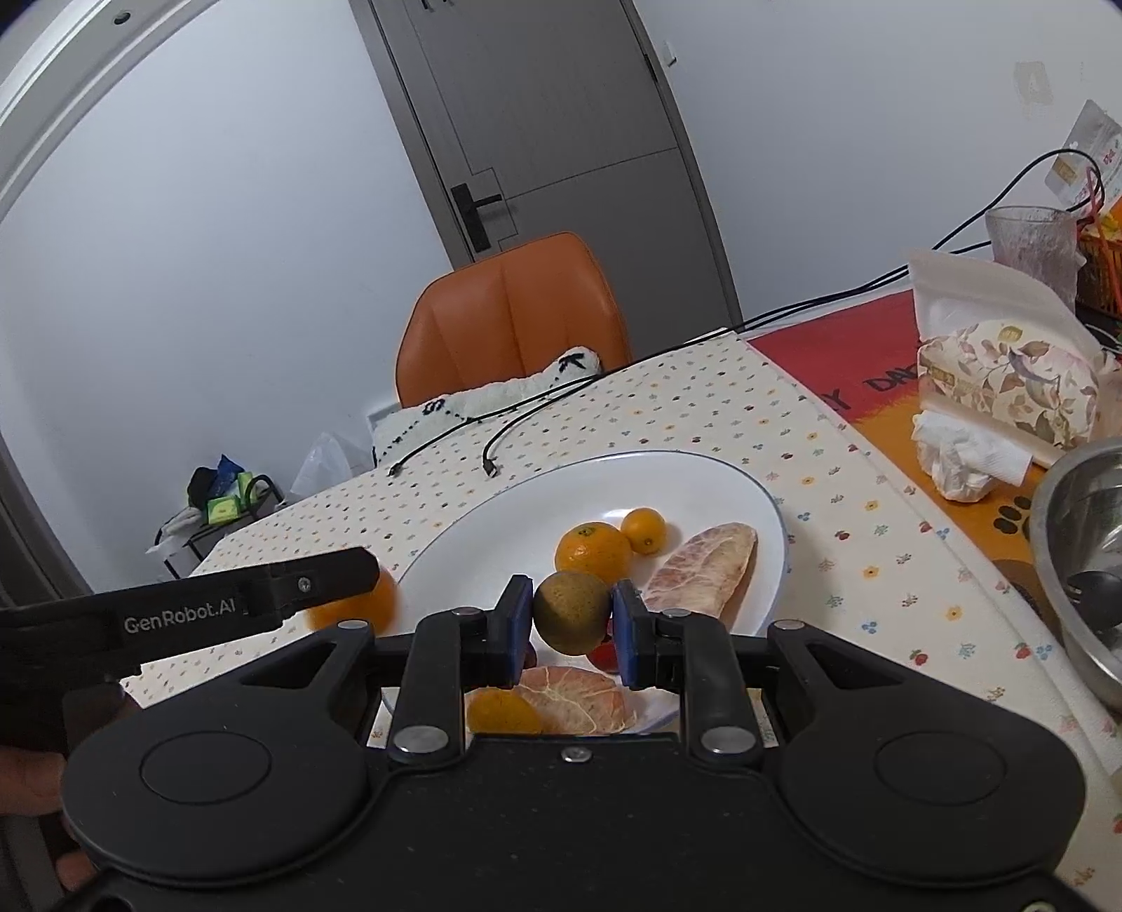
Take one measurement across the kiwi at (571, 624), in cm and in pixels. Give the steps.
Real size ≈ 2.1 cm
Opposite edges: (571, 571), (571, 654)
Apparent size = 654 - 571 = 83 px
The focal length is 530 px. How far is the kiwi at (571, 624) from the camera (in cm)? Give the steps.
Depth = focal length × real size / apparent size = 530 × 2.1 / 83 = 13.4 cm
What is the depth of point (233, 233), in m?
1.423
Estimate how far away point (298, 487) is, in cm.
158.1
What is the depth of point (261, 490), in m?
1.736
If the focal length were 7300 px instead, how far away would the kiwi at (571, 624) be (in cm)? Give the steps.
Depth = focal length × real size / apparent size = 7300 × 2.1 / 83 = 184.7 cm
